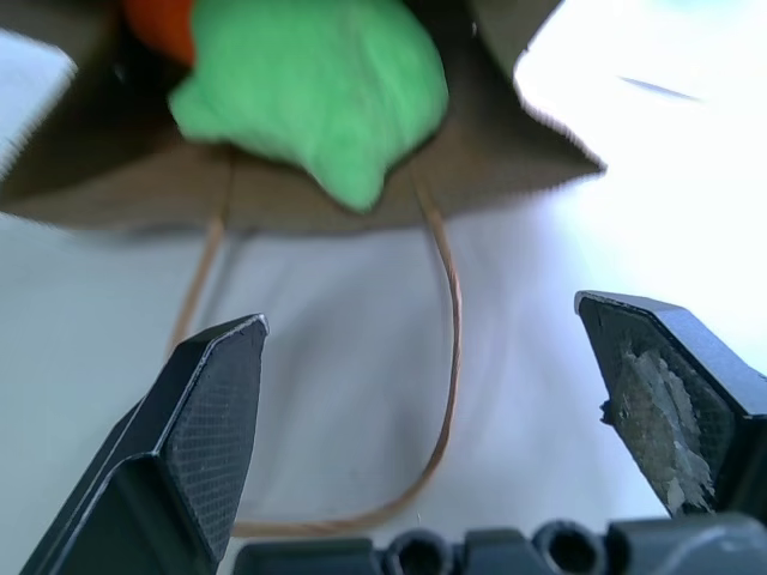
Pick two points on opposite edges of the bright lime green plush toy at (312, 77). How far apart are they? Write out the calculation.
Actual size ≈ 8.1 cm
Edges: (192, 25), (434, 130)
Apparent size = sqrt((434 - 192)^2 + (130 - 25)^2) = 264 px
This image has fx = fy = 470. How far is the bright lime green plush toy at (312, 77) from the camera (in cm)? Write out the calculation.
Distance = focal length * actual size / apparent size = 470 * 8.1 / 264 = 14.4 cm
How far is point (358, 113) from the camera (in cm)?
14.6
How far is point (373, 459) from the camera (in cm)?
11.7
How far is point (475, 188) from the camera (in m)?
0.151
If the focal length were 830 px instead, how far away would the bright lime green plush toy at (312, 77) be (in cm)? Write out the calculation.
Distance = focal length * actual size / apparent size = 830 * 8.1 / 264 = 25.5 cm
